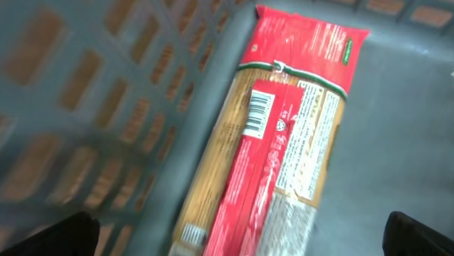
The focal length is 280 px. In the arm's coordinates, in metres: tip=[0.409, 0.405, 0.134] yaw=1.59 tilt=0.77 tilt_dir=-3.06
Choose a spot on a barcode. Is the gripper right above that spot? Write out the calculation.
Barcode: pixel (261, 103)
Where the gripper would land: (240, 223)
Offset right in the picture ≈ 0.014 m
Offset up in the picture ≈ 0.075 m
Picture right, in the arm's axes = (cos(yaw), sin(yaw)) = (cos(1.59), sin(1.59)) = (-0.019, 1.000)
Picture up, in the arm's axes = (-sin(yaw), cos(yaw)) = (-1.000, -0.019)
Move = offset right · picture right + offset up · picture up = 0.014 · (-0.019, 1.000) + 0.075 · (-1.000, -0.019) = (-0.075, 0.013) m
Target = tip + move = (0.409, 0.405) + (-0.075, 0.013) = (0.334, 0.418) m
Length of the move = √((-0.075)² + 0.013²) = 0.076 m
Lined up (within 0.02 m)? 0.076 ≥ 0.02, so no
